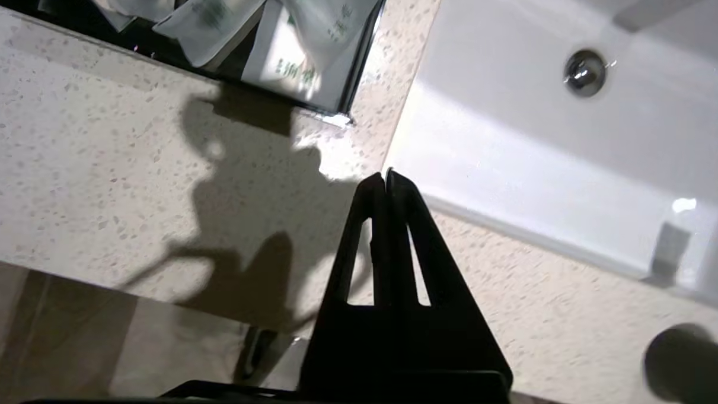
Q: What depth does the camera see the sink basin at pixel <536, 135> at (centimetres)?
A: 48.1 centimetres
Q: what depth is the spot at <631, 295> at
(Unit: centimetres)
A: 35.2 centimetres
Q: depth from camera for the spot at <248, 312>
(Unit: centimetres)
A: 29.0 centimetres
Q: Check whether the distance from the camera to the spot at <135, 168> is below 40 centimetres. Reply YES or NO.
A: YES
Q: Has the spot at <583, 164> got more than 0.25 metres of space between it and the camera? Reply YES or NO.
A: YES
